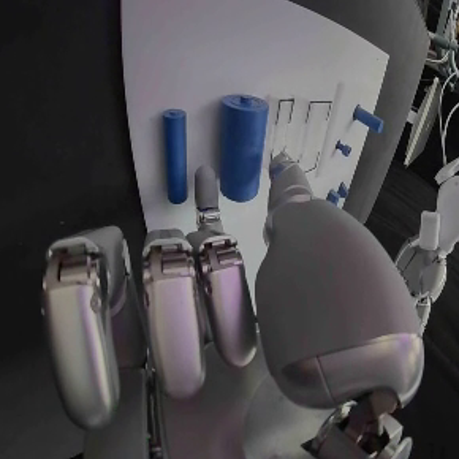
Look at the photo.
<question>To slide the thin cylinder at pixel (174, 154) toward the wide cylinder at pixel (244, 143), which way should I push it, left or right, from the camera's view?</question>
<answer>right</answer>
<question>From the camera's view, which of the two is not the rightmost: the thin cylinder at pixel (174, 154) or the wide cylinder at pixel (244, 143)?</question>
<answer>the thin cylinder</answer>
